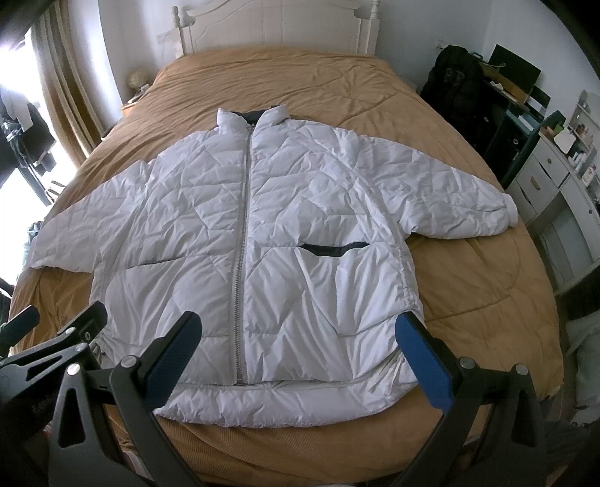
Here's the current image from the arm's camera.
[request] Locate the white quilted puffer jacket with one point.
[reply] (262, 232)
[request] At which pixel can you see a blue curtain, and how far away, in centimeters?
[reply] No blue curtain in view, so I can't say.
